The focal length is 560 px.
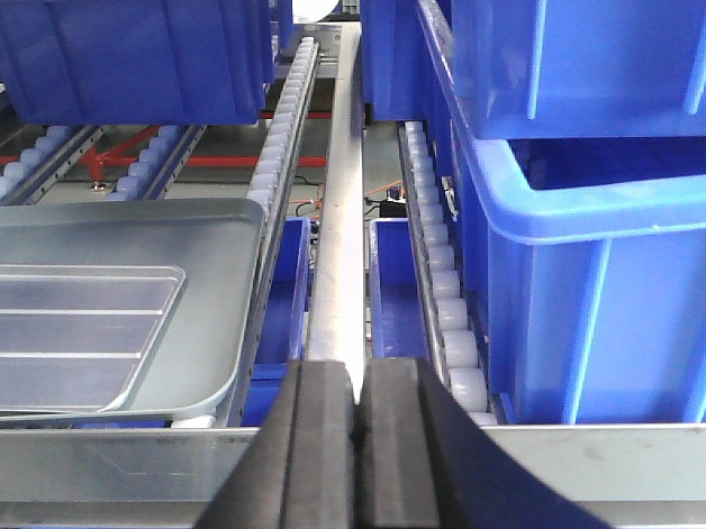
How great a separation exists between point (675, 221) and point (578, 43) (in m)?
0.091

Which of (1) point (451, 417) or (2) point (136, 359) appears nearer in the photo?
(1) point (451, 417)

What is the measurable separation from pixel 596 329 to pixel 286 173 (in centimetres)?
44.2

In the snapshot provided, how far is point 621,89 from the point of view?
26.1 centimetres

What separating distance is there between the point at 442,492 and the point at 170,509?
0.291 meters

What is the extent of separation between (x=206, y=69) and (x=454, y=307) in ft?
1.473

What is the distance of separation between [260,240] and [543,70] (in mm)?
294

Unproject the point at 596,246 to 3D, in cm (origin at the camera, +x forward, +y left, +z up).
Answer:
(24.1, -10.4, 0.8)

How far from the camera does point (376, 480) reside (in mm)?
82

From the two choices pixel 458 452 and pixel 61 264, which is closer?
pixel 458 452

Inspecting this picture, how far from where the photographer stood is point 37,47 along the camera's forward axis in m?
0.654

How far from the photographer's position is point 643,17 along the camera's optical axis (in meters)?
0.244

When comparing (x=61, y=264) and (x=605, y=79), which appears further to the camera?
(x=61, y=264)

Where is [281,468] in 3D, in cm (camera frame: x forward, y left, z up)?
(8.1, 1.0, -2.9)

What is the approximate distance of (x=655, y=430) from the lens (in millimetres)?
306

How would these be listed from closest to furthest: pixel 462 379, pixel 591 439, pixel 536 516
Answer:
pixel 536 516 < pixel 591 439 < pixel 462 379

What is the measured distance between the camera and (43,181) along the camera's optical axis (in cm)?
66.8

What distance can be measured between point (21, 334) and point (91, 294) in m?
0.054

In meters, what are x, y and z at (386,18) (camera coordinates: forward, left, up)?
(0.648, -0.039, 0.290)

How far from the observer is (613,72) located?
25.7cm

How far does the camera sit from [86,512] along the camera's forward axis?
32.1cm

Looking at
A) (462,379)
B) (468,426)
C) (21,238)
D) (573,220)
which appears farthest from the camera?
(21,238)

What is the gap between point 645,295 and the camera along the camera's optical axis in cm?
26.0
